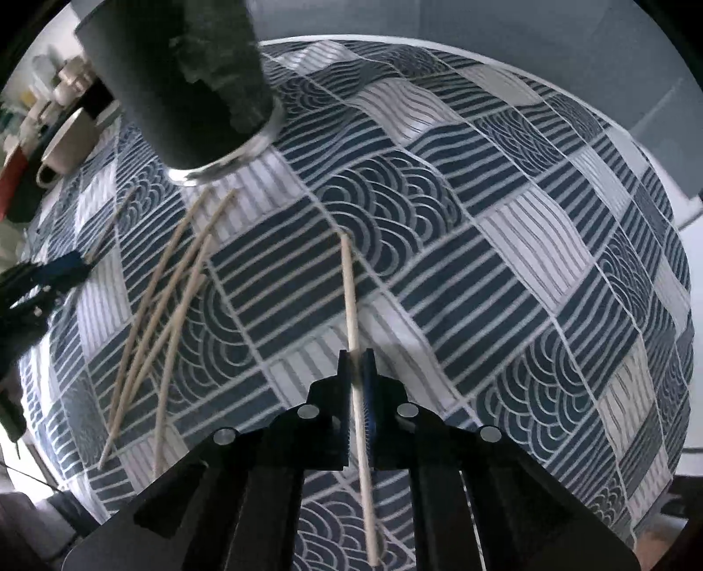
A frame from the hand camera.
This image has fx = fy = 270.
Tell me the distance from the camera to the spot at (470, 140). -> 0.167 metres
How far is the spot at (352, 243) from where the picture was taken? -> 0.146 metres
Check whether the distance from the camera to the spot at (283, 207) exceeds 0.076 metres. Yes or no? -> yes
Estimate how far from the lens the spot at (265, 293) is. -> 0.141 metres
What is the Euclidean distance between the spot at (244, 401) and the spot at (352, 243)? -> 0.103 metres
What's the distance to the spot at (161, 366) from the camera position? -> 0.131 metres
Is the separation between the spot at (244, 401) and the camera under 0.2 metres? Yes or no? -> yes
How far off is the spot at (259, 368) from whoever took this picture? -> 0.130 metres
